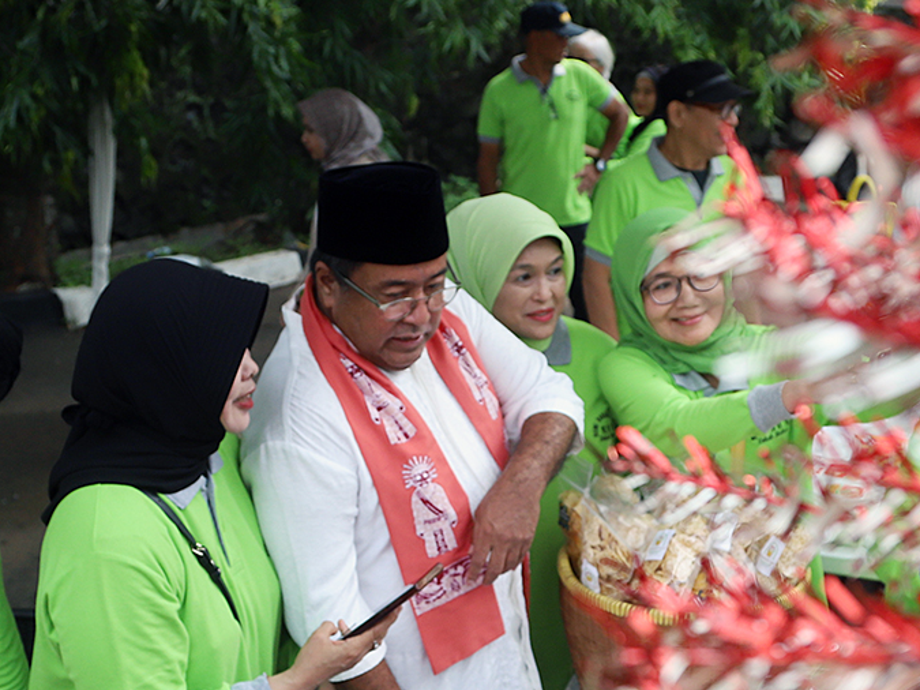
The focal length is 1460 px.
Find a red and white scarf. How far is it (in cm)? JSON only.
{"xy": [420, 476], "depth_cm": 232.7}
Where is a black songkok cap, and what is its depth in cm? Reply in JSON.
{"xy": [382, 213], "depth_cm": 227.0}
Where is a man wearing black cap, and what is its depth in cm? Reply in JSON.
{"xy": [406, 462], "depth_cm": 231.7}
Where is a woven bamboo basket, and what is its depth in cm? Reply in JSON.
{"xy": [594, 637], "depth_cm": 238.2}
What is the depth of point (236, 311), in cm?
212.6
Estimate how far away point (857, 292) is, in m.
1.00
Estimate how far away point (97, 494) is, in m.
2.01
